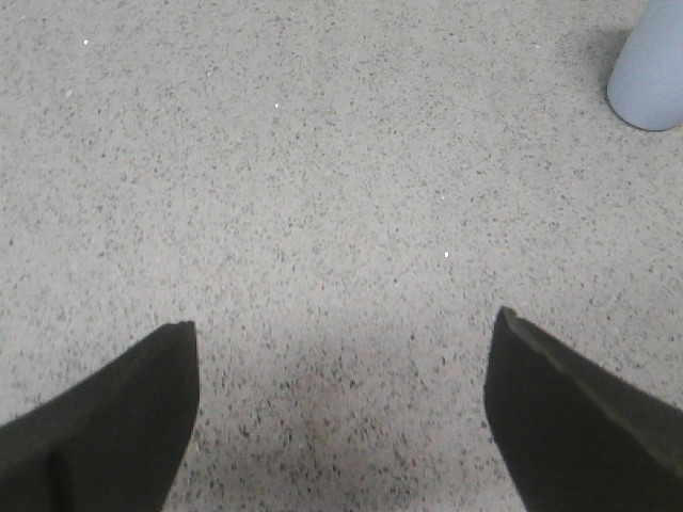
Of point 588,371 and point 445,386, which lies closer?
point 588,371

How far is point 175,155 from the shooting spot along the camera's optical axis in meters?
0.319

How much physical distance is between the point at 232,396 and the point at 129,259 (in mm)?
94

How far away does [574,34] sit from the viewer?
0.392 metres

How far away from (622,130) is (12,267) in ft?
1.252

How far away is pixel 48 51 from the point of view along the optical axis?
346mm

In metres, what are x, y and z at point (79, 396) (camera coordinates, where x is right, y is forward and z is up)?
(-0.039, 0.078, -0.024)

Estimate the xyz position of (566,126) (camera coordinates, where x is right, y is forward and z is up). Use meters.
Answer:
(0.150, 0.353, 0.071)

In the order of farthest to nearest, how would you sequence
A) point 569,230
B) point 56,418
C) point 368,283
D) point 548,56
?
point 548,56, point 569,230, point 368,283, point 56,418

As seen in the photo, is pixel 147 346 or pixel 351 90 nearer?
pixel 147 346

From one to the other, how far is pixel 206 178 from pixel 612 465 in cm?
27.6

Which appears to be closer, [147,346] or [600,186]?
[147,346]

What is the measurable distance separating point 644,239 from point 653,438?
0.290 meters

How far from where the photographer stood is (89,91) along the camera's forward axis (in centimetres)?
33.5

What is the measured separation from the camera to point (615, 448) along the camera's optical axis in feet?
0.238

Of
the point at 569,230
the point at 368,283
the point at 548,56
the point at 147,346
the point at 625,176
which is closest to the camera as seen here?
the point at 147,346

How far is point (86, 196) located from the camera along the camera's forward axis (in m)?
0.302

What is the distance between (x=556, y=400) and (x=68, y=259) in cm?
26.9

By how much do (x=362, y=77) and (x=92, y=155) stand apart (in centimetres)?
17.9

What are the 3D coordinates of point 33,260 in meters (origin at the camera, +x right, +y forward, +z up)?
(-0.165, 0.283, -0.015)

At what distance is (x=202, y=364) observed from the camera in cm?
26.5

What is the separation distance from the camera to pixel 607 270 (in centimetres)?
30.7

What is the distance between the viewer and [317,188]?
31.6 cm
